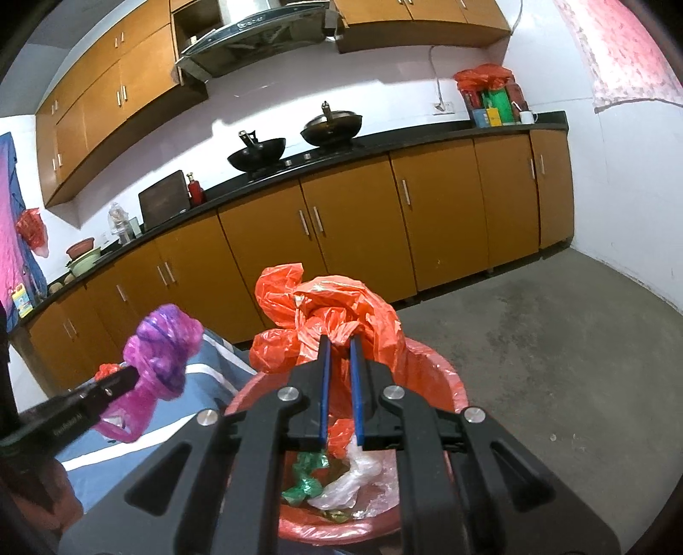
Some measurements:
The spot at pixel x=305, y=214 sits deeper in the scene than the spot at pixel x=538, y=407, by 493 millimeters.
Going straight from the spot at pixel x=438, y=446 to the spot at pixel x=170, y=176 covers 1884 millimeters.
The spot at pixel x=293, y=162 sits 1089 millimeters from the camera.
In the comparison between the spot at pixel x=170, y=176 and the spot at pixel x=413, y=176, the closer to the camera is the spot at pixel x=413, y=176.
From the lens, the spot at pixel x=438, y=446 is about 55 millimeters away.
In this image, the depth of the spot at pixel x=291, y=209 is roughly 1017 millimeters.
